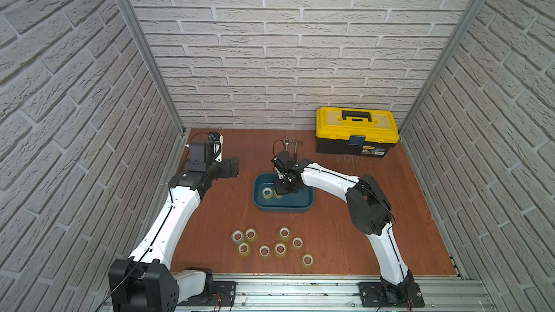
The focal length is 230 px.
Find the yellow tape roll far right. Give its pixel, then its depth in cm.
(267, 196), 98.1 cm
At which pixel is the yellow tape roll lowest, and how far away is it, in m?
(307, 259), 0.828 m
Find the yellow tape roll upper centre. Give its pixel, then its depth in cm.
(284, 231), 88.5 cm
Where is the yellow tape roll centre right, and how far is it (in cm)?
(297, 242), 86.3 cm
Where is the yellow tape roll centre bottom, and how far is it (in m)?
(280, 248), 0.846 m
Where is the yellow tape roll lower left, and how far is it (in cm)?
(243, 248), 85.3 cm
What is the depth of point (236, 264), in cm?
82.7
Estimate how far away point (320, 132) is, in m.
1.017
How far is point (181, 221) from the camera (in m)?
0.491
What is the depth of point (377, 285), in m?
0.771
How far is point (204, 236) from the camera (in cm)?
87.5
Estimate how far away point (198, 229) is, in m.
0.895
